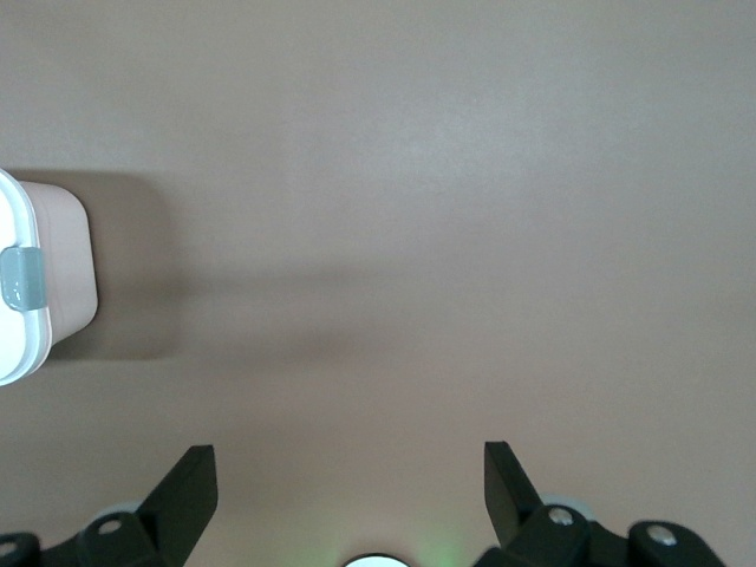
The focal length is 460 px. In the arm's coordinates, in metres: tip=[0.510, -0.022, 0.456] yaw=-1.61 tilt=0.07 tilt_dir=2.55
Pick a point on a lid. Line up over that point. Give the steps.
Lid: at (25, 313)
Spot straight below the gripper: (381, 271)
Gap right in the image ≈ -0.332 m
Gap up in the image ≈ -0.008 m
Image right, in the arm's axes = (cos(yaw), sin(yaw)) = (cos(-1.61), sin(-1.61)) = (-0.039, -0.999)
Image up, in the arm's axes = (-sin(yaw), cos(yaw)) = (0.999, -0.039)
Move = gap right * image right + gap up * image up = -0.332 * (-0.039, -0.999) + (-0.008) * (0.999, -0.039) = (0.005, 0.332) m
New position = tip + move = (0.510, -0.022) + (0.005, 0.332) = (0.515, 0.310) m
Distance to move = sqrt(0.005^2 + 0.332^2) = 0.332 m
Lined up before the move (within 0.02 m)? 0.332 >= 0.02, so no
